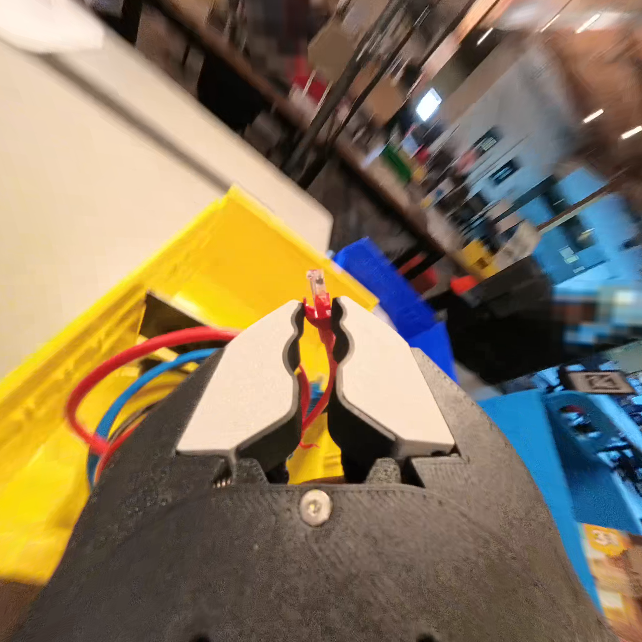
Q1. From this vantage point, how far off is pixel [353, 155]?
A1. 1475 mm, roughly.

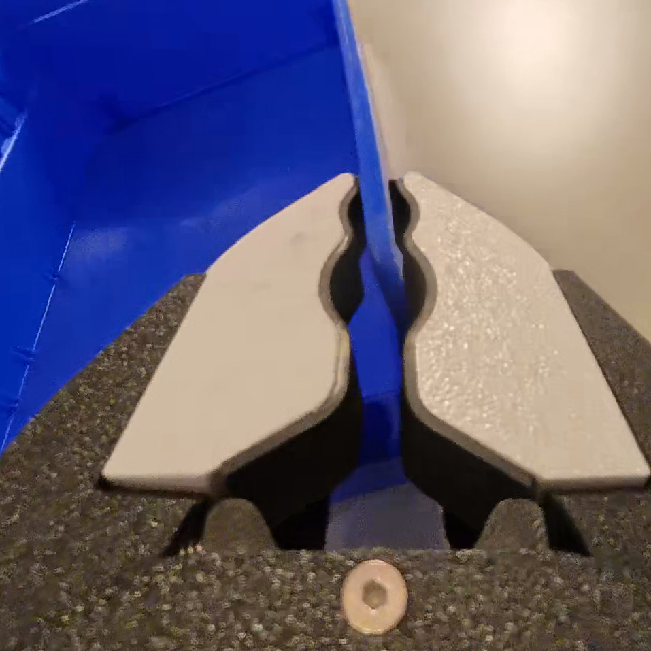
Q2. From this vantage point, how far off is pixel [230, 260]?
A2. 99 mm, roughly.

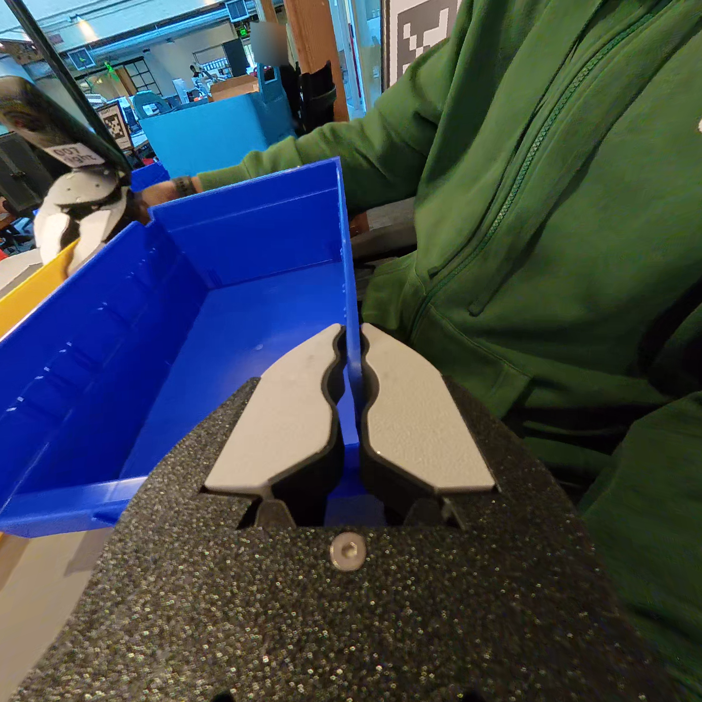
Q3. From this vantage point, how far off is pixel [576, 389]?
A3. 256 mm, roughly.

